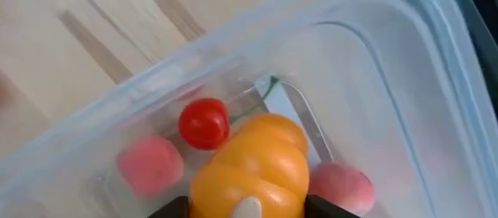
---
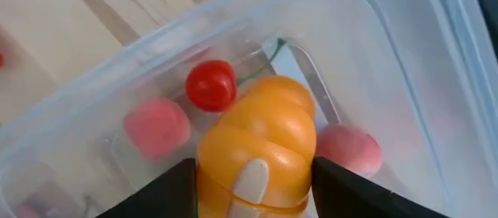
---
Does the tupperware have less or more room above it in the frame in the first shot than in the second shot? more
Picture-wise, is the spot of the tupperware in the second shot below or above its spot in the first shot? above
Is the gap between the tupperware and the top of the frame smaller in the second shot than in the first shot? yes
